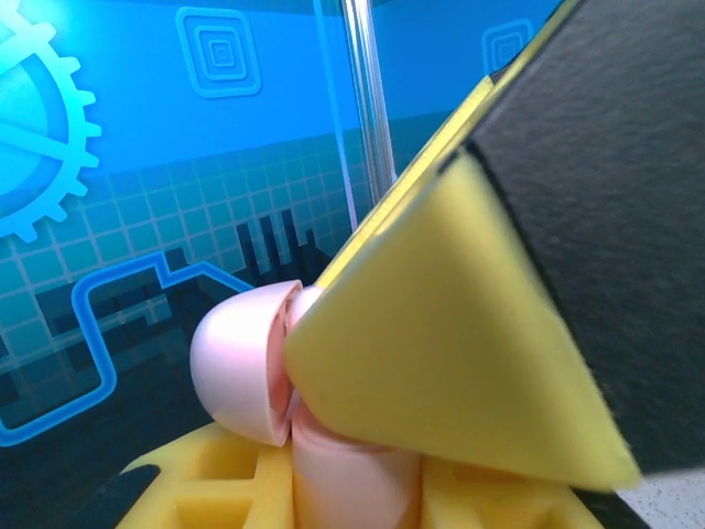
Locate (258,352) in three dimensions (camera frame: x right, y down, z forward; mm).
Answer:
(-14, 13, 65)

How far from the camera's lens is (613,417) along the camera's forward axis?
37 millimetres

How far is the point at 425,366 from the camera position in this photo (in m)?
0.045

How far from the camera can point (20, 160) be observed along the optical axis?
449 mm

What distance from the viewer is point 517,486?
6.2cm

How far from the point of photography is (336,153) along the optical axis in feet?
2.540

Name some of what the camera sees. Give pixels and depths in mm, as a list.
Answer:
- lid (237, 364): 65 mm

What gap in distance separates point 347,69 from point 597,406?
2.686 ft

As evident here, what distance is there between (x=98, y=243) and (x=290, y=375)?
1.764 feet

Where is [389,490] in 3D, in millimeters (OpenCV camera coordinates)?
(5, 33, 61)

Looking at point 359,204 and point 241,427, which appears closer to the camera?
point 241,427

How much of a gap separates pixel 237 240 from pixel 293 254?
0.109 metres

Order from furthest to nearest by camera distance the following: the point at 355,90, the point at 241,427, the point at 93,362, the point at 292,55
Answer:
the point at 355,90
the point at 292,55
the point at 93,362
the point at 241,427

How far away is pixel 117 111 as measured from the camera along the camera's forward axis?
512 millimetres

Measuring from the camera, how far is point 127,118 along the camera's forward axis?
0.521 metres

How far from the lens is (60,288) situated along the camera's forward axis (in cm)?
48.3

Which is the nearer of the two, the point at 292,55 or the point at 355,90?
the point at 292,55
